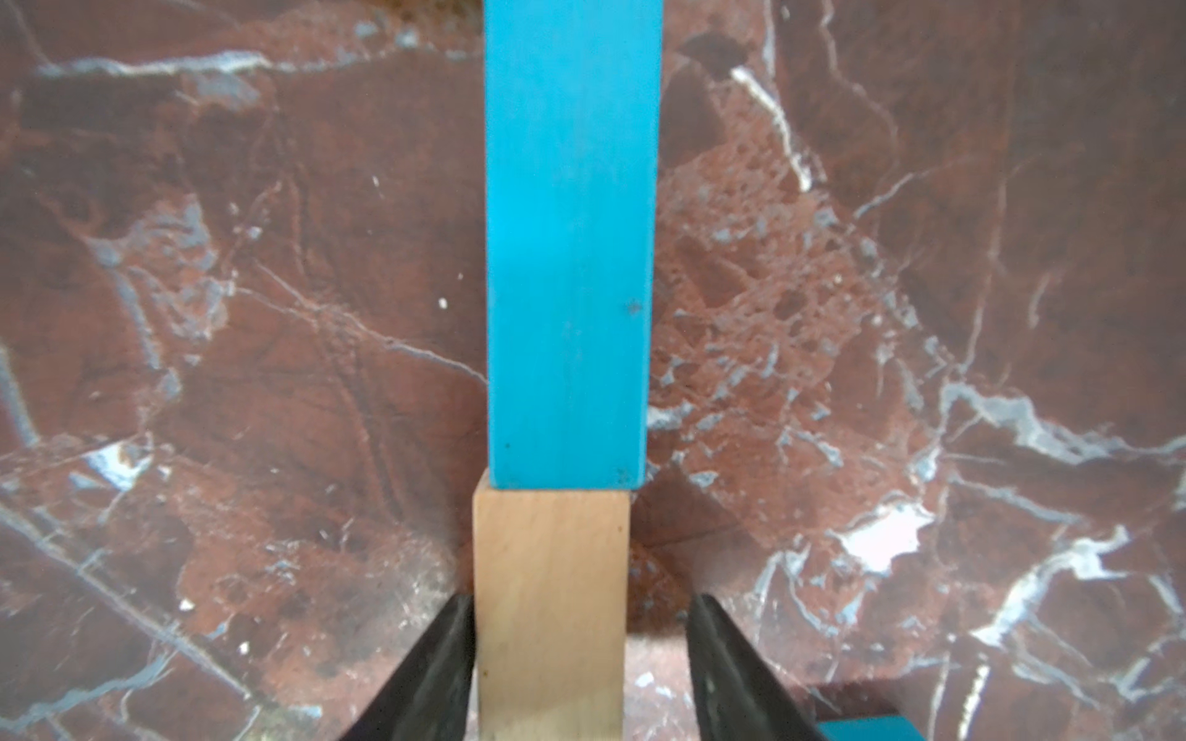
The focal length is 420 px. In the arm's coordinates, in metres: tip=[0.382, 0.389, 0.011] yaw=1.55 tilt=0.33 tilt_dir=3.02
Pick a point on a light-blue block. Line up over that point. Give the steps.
Light-blue block: pixel (574, 52)
Spot straight below the gripper: (584, 607)
Error right in the picture ≈ -0.002 m
Error up in the picture ≈ 0.102 m
Picture right, in the arm's axes = (cos(yaw), sin(yaw)) = (cos(1.55), sin(1.55)) = (0.021, 1.000)
Picture up, in the arm's axes = (-sin(yaw), cos(yaw)) = (-1.000, 0.021)
Move = error right · picture right + error up · picture up = -0.002 · (0.021, 1.000) + 0.102 · (-1.000, 0.021) = (-0.102, 0.000) m
New position = tip + move = (0.382, 0.389) + (-0.102, 0.000) = (0.280, 0.389) m
Length of the move = √((-0.102)² + 0.000²) = 0.102 m
Lined up before moving (within 0.02 m)? 0.102 ≥ 0.02, so no
